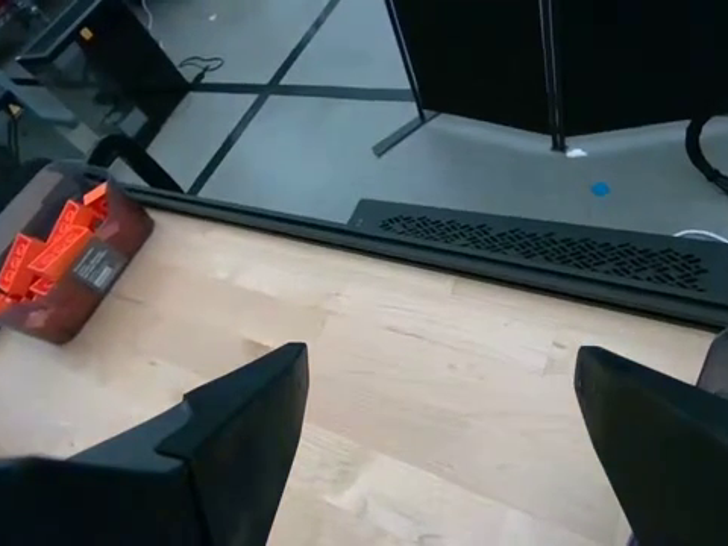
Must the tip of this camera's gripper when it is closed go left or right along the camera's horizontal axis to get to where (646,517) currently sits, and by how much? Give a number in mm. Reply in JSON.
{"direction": "right", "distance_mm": 28}

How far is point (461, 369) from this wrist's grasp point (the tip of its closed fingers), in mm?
280

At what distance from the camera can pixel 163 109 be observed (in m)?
2.539

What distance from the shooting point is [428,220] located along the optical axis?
0.821 meters

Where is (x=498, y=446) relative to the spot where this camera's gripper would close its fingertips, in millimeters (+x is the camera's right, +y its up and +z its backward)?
(76, -103, -228)

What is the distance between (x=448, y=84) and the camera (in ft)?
5.287

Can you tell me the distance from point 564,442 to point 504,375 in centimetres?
6.3

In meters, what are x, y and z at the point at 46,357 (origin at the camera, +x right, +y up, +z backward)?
(-0.351, -0.093, -0.566)

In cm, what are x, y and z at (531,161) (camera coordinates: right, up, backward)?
(53.8, 35.7, -152.9)

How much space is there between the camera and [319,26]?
8.121ft

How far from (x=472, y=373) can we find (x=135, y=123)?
8.166ft

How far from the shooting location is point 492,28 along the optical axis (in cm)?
132.8

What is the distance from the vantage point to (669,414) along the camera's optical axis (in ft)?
0.235

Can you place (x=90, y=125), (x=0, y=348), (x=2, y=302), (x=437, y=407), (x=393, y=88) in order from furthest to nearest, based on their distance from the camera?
(x=90, y=125) → (x=393, y=88) → (x=0, y=348) → (x=2, y=302) → (x=437, y=407)

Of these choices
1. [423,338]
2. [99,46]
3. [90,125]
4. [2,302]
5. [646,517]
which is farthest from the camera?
[90,125]

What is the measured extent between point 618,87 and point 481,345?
1.252m

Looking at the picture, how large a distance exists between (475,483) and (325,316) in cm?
19.6

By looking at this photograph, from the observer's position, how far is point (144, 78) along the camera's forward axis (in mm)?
2428

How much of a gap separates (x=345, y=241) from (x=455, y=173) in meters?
1.226

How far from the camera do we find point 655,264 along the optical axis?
24.99 inches

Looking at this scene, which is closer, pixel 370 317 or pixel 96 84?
pixel 370 317

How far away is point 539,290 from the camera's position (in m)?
0.384

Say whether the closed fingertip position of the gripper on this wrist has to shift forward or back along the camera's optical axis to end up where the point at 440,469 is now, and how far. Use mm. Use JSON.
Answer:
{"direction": "forward", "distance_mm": 236}

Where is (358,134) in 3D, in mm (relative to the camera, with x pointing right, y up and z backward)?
(-16, 539, -1913)

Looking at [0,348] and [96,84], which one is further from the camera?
[96,84]

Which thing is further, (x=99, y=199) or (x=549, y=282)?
(x=99, y=199)

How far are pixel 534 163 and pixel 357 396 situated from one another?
52.31 inches
